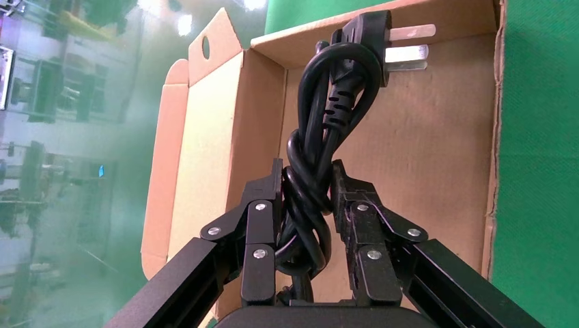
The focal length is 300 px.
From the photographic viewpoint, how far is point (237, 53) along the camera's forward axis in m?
0.280

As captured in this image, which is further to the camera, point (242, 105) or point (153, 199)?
point (153, 199)

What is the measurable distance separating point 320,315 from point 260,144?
0.229m

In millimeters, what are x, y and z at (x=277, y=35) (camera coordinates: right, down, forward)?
(-11, -110, 248)

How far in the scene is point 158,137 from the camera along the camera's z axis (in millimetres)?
419

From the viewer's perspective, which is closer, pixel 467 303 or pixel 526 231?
pixel 467 303

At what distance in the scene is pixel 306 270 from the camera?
0.155 meters

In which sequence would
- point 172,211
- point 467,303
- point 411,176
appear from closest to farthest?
point 467,303, point 411,176, point 172,211

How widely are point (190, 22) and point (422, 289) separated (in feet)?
1.474

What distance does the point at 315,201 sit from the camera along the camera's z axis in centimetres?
14.6

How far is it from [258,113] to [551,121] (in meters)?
0.218

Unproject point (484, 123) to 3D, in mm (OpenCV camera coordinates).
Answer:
(129, -29, 195)

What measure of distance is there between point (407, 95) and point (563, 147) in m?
0.099

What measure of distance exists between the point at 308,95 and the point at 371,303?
97 millimetres

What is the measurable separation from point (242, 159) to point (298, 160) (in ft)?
0.459

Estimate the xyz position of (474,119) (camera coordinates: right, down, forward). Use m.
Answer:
(0.124, -0.032, 0.199)

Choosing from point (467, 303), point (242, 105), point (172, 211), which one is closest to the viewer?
point (467, 303)

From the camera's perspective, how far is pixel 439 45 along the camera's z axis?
216 millimetres

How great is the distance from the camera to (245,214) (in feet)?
0.395

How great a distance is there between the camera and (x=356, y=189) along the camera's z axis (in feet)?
0.451

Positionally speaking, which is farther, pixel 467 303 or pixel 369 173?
pixel 369 173

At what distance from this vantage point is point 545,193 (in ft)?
0.578

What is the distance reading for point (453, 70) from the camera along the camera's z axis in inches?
8.24
